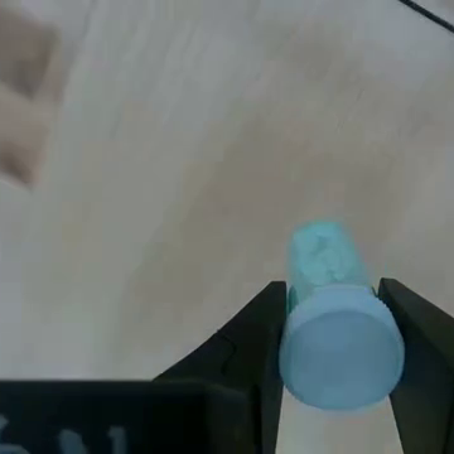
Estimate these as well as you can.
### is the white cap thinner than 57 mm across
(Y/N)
Y

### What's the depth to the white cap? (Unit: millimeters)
About 81 mm

